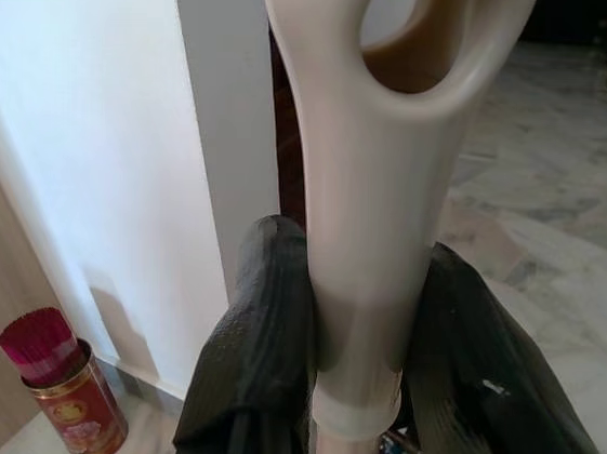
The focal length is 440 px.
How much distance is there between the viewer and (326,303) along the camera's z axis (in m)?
0.072

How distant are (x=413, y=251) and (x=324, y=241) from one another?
14mm

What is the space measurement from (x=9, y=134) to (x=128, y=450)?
2.034 feet

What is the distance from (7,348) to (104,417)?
0.716 feet

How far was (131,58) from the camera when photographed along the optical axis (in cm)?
45.6

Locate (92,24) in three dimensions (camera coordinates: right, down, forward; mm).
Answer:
(-218, -211, 465)

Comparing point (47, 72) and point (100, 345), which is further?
point (100, 345)

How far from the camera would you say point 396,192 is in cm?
6.0

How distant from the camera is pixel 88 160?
23.93 inches

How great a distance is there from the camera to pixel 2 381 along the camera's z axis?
0.871 metres

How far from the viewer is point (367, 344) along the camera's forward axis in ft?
0.259

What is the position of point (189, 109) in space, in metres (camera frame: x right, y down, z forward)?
(-0.119, -0.124, 0.467)

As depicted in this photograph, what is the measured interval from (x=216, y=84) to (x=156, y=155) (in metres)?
0.108

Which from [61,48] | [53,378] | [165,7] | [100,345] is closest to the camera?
[165,7]

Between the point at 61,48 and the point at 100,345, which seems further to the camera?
the point at 100,345

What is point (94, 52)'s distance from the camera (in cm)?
48.5

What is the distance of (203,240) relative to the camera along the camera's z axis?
1.855 feet
